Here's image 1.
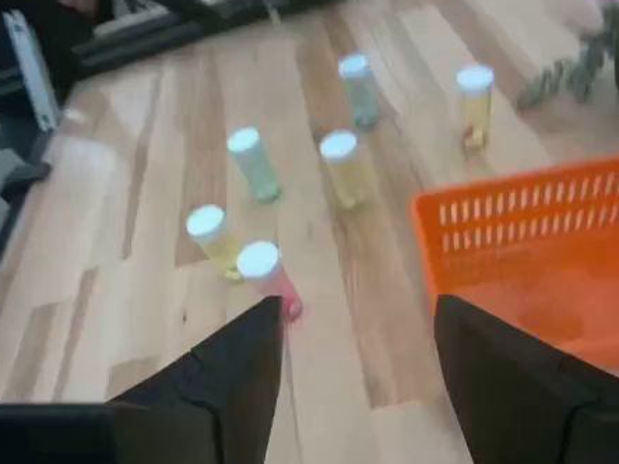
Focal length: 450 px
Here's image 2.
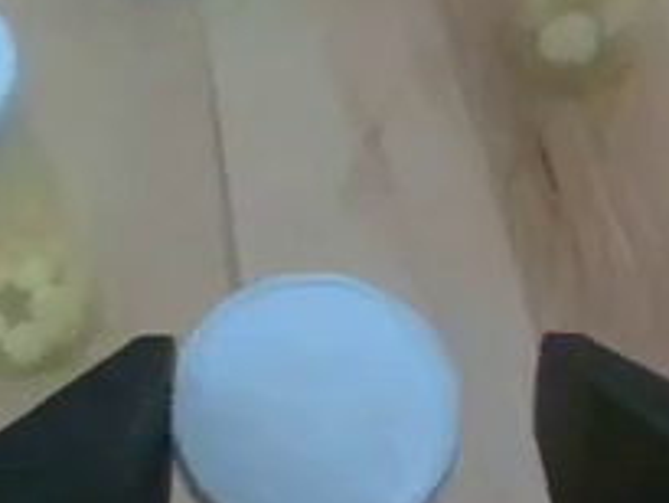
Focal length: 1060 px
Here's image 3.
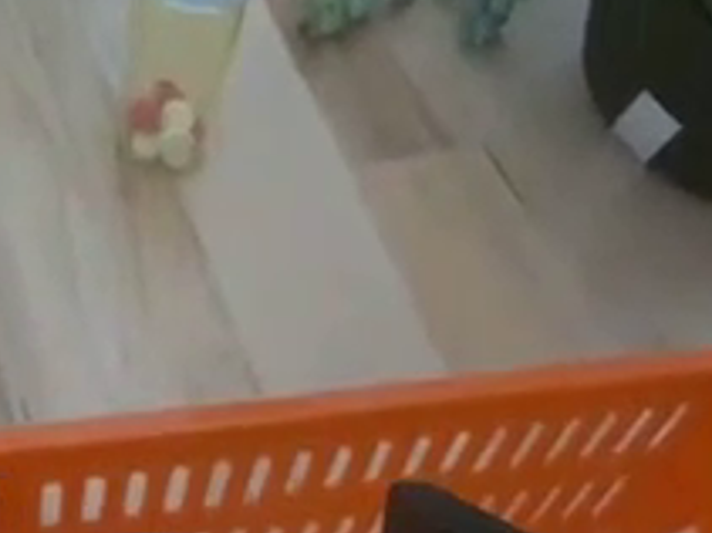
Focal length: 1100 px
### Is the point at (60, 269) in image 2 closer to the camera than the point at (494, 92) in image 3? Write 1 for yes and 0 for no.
1

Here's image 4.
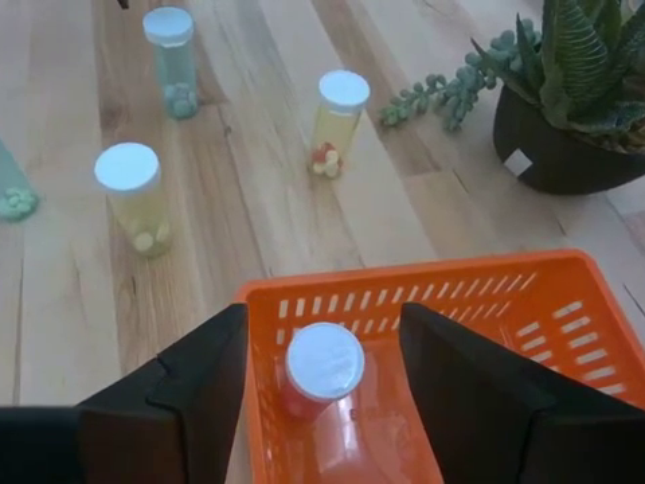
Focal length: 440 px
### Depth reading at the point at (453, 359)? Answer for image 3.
26 centimetres.

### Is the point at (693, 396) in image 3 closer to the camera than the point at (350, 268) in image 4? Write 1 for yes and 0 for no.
1

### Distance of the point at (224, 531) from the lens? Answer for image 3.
19 centimetres.

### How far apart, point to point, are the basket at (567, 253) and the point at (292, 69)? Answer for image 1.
36 centimetres.

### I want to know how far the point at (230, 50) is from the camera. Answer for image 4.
32 centimetres.

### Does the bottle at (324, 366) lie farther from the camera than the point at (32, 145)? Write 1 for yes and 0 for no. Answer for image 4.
0

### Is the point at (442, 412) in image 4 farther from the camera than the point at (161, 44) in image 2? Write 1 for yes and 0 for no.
0

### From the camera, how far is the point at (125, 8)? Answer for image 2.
20 centimetres.

